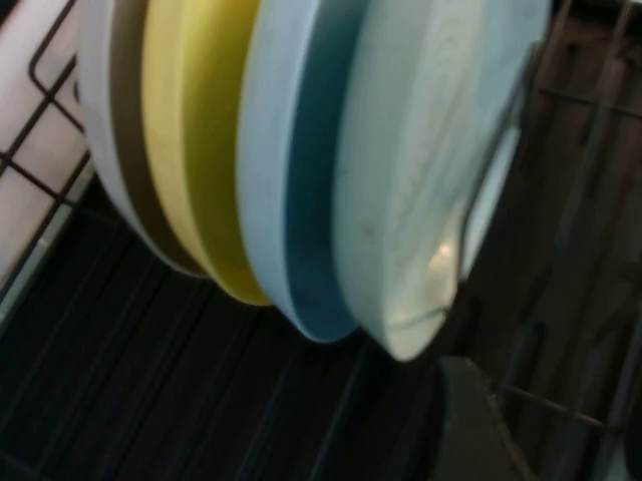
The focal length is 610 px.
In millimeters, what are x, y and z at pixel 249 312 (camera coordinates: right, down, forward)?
(-40, 35, 328)

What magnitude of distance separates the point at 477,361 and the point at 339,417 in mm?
73

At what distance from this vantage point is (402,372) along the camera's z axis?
30.2 cm

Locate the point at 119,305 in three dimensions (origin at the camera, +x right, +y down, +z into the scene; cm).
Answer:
(-11.3, 3.3, 34.0)

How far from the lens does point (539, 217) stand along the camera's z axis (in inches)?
12.91

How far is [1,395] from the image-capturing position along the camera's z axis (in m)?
0.329

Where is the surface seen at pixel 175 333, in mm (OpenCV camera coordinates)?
(-80, 47, 328)

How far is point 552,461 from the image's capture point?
0.275 metres

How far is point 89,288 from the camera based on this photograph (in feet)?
1.138

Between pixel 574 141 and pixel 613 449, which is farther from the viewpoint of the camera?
pixel 574 141

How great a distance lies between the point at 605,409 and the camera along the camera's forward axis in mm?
281

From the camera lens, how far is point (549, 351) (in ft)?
0.970

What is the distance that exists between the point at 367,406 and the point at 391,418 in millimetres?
13

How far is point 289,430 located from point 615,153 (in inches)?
8.93

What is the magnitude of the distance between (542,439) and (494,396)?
1.08 inches

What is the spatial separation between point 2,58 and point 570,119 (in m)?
0.302

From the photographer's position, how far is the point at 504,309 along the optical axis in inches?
12.17

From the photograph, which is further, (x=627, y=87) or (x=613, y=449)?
(x=627, y=87)

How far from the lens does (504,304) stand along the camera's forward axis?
31.0 cm

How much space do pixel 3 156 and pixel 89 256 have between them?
74 mm
